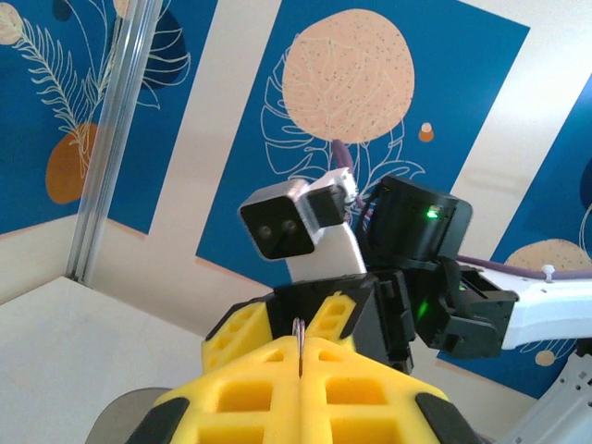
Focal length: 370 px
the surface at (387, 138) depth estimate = 67 cm
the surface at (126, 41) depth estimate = 66 cm
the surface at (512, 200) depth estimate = 66 cm
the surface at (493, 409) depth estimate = 74 cm
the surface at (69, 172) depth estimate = 67 cm
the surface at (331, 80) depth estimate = 66 cm
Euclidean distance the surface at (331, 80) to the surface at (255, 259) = 38 cm
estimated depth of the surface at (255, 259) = 75 cm
